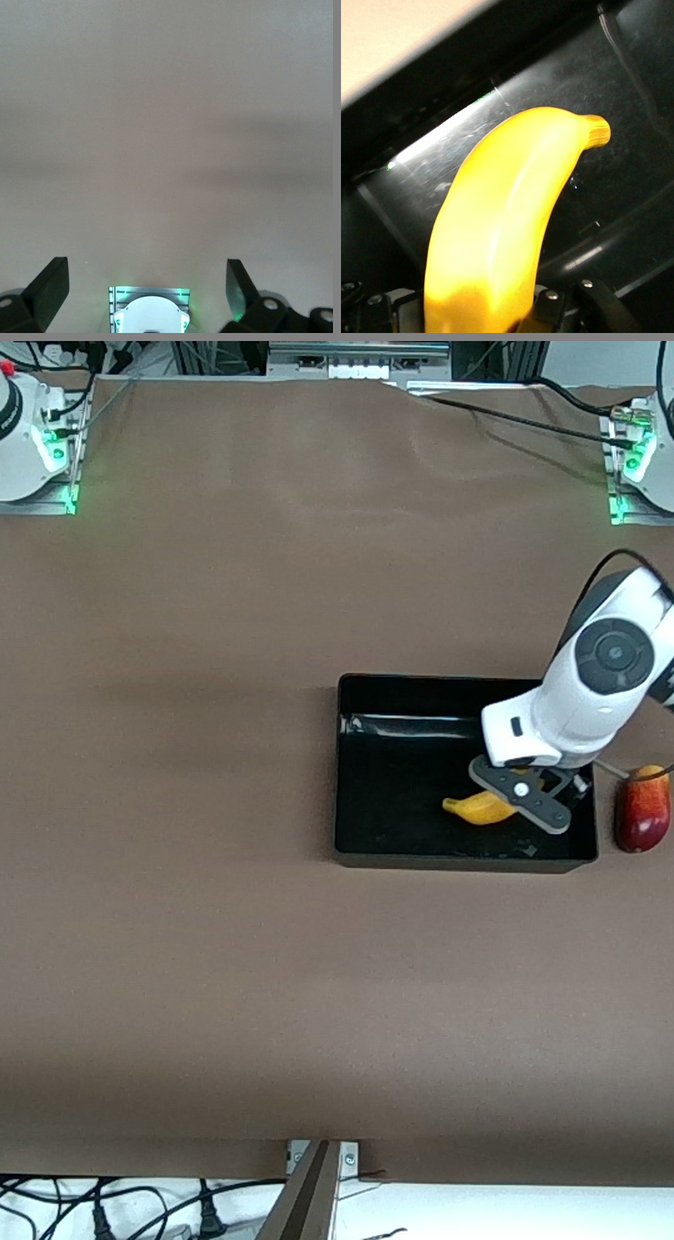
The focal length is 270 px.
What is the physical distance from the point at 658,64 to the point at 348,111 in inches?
8.80

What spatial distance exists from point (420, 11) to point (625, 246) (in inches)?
9.89

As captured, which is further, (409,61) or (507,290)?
(409,61)

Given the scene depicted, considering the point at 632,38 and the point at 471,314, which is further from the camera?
the point at 632,38

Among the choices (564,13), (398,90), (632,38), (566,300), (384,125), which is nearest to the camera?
(566,300)

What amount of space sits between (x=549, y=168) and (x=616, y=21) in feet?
0.56

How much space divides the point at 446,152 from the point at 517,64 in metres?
0.09

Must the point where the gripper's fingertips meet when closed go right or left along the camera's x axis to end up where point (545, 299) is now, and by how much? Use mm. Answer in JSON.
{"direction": "right", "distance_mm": 35}

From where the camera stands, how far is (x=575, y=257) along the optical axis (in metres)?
0.23

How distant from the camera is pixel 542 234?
10.3cm

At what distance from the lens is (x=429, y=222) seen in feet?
0.71

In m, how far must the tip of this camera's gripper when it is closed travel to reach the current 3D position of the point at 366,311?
0.07

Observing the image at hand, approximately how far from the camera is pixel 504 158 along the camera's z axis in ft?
0.33

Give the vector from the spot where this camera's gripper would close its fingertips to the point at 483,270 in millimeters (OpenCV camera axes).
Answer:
(11, -29, -72)

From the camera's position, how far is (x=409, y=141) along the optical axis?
20.9 cm

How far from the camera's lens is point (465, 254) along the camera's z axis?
3.68 inches

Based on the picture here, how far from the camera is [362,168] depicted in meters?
0.21

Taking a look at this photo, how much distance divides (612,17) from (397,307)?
0.24 meters

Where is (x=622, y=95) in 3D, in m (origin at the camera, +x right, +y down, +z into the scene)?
(0.092, -0.057, 0.219)

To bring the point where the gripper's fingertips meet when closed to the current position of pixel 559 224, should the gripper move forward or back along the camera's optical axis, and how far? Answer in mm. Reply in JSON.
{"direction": "forward", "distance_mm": 63}

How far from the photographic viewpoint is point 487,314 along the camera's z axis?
87 millimetres

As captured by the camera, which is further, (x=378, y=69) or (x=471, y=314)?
(x=378, y=69)

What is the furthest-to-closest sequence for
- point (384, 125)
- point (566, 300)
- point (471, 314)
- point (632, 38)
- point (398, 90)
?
point (632, 38), point (384, 125), point (398, 90), point (566, 300), point (471, 314)

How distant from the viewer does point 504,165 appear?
10.0 centimetres

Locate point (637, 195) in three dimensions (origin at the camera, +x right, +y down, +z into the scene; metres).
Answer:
(0.108, 0.024, 0.228)

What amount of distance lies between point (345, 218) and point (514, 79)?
161mm

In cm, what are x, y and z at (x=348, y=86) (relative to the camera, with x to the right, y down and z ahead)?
(-12.4, -6.3, 20.2)
